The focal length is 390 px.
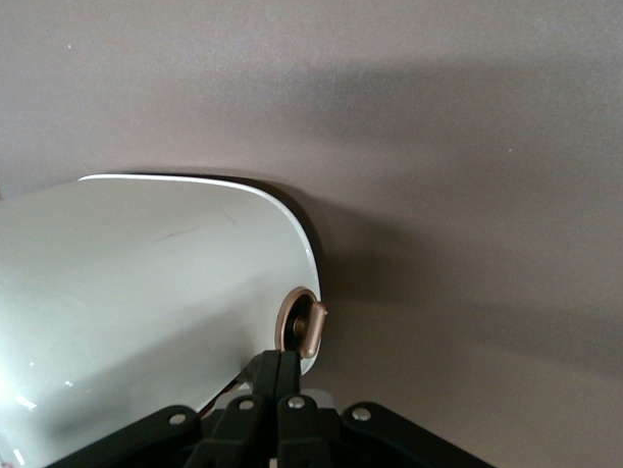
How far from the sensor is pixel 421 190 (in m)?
0.20

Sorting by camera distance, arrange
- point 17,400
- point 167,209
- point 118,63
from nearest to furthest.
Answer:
1. point 17,400
2. point 167,209
3. point 118,63

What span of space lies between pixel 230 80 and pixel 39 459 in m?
0.20

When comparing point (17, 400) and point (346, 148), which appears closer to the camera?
point (17, 400)

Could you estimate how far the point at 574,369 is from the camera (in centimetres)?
18.9

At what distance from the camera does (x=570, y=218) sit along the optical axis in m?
0.17

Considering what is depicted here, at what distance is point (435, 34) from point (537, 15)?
39mm

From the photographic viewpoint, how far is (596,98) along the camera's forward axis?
0.15m

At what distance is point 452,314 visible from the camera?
21.0cm

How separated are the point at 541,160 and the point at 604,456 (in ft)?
0.50

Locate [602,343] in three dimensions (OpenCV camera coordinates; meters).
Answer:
(0.134, 0.050, 0.179)

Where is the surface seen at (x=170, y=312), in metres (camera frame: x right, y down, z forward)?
(-0.052, 0.029, 0.144)

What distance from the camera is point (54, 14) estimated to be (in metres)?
0.28

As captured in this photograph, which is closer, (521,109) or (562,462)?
(521,109)

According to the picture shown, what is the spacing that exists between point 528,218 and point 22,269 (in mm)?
205

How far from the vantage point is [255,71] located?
0.22m

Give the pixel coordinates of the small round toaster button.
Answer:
(308,329)

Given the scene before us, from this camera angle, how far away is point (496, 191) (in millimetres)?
180
